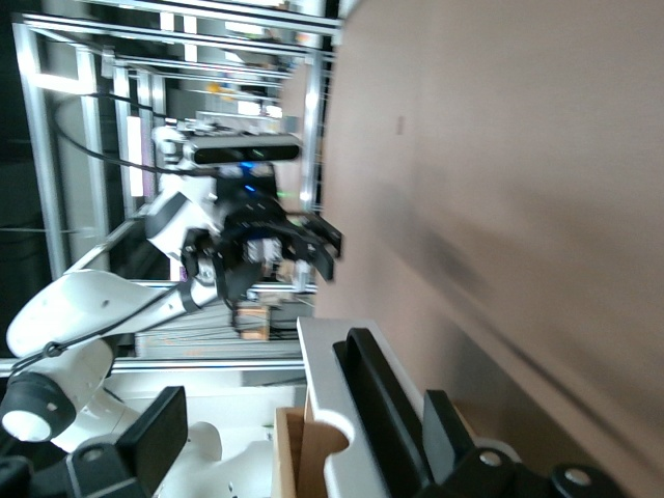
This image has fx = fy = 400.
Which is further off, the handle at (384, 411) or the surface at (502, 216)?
the surface at (502, 216)
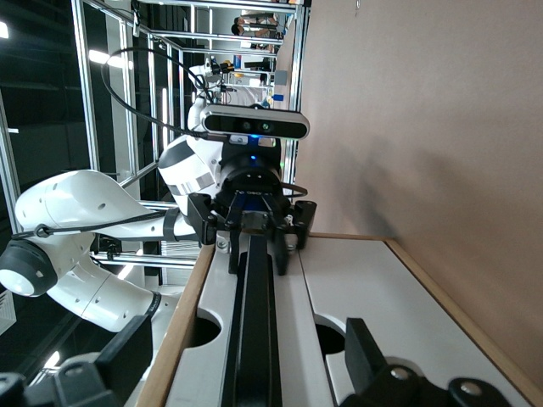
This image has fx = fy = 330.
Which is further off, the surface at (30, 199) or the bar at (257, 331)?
the surface at (30, 199)
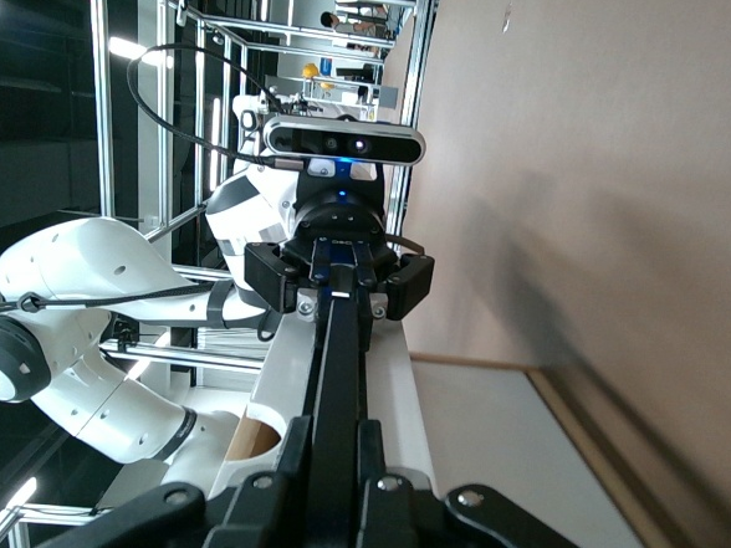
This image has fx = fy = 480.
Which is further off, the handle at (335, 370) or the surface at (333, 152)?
the surface at (333, 152)
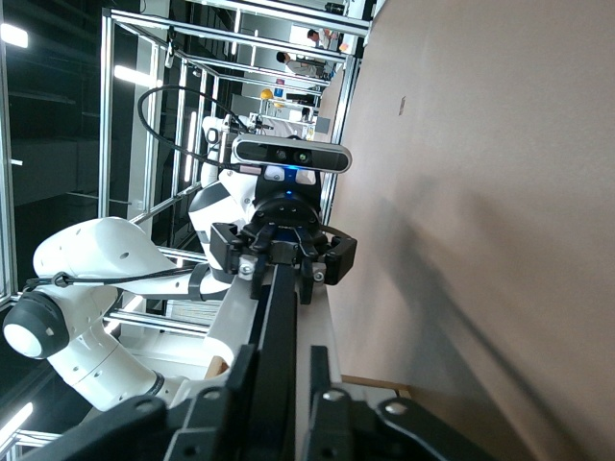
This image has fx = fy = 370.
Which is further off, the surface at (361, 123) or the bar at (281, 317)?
the surface at (361, 123)
